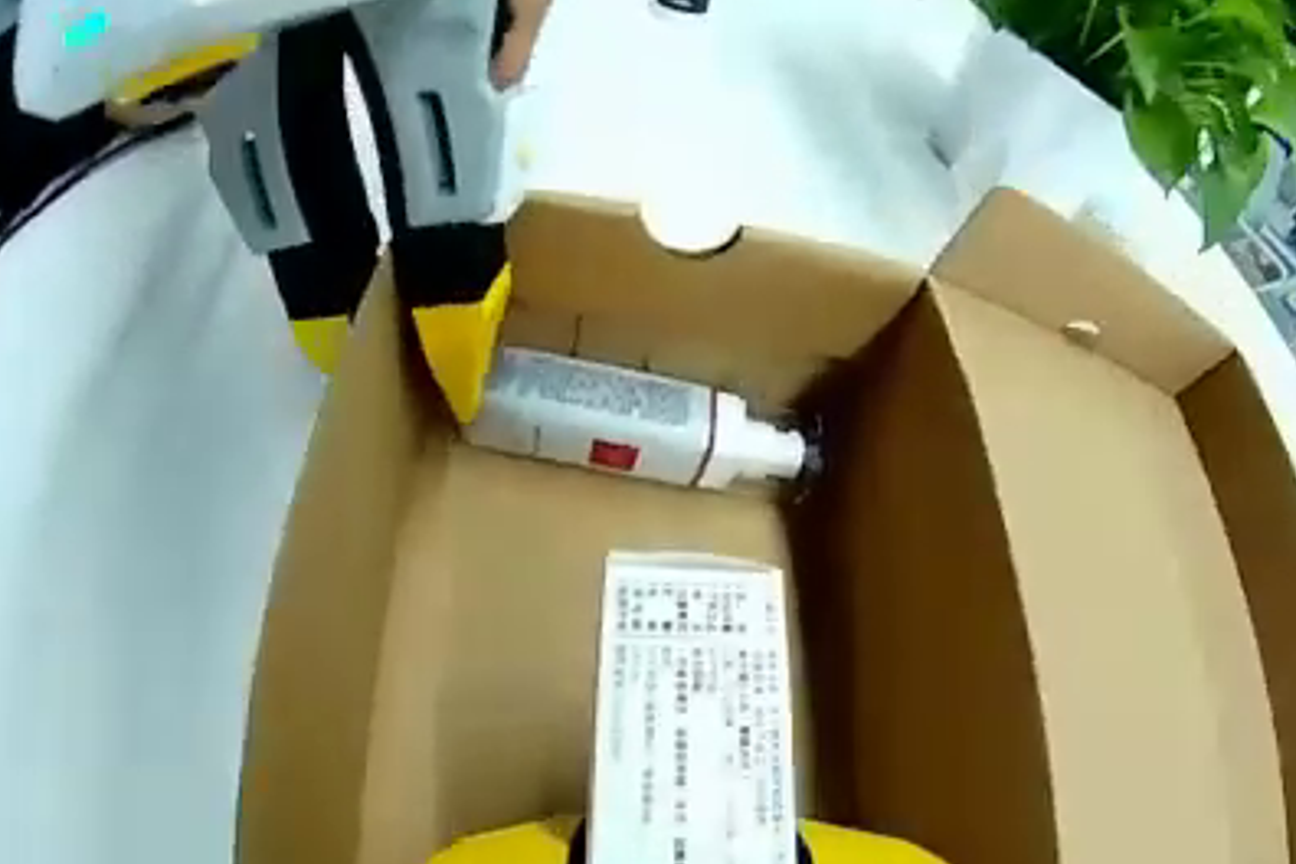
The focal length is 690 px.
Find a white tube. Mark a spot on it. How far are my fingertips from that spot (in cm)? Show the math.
Where the fingertips would meet: pixel (709, 801), depth ≈ 12.8 cm
White tube: pixel (554, 407), depth ≈ 19.8 cm
Forward = object depth − fingertip depth = 19.8 − 12.8 = 7.0 cm
Right of the fingertips ≈ -4.0 cm
Down from the fingertips ≈ -8.8 cm
Distance = √(forward² + right² + down²) = √(7.0² + (-4.0)² + (-8.8)²) = 11.9 cm
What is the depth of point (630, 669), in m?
0.096
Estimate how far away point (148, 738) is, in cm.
14.3
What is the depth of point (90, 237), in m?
0.223
